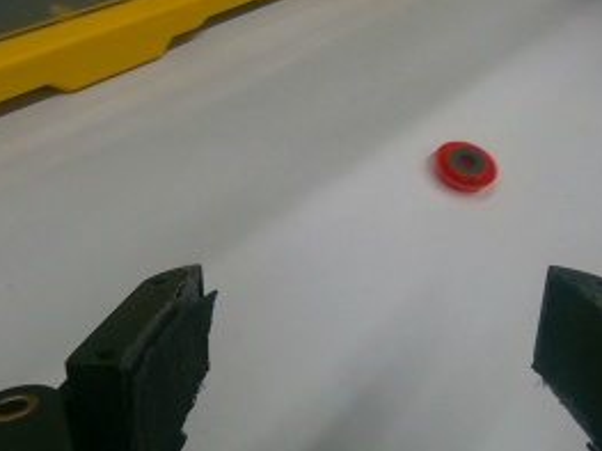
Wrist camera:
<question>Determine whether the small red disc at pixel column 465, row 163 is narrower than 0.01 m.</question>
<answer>No.</answer>
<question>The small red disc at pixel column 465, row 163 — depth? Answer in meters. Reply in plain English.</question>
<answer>Its depth is about 0.229 m.</answer>
